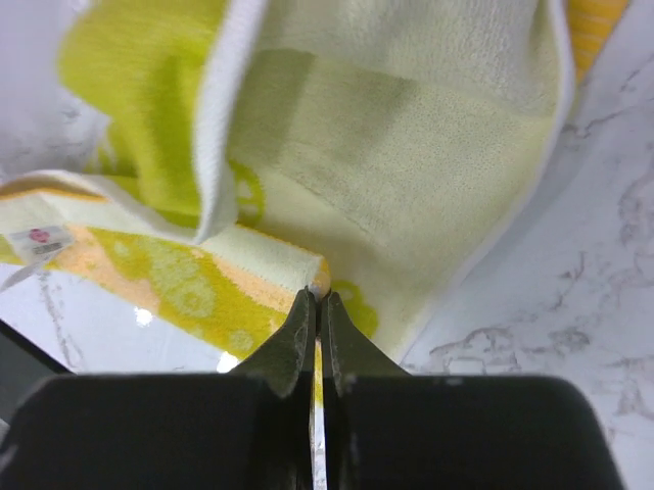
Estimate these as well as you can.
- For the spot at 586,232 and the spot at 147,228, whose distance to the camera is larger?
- the spot at 147,228
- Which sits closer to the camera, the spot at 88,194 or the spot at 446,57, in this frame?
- the spot at 446,57
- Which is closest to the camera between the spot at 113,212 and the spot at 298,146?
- the spot at 298,146
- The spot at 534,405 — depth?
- 3 cm
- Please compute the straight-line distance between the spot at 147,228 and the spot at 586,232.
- 16 cm
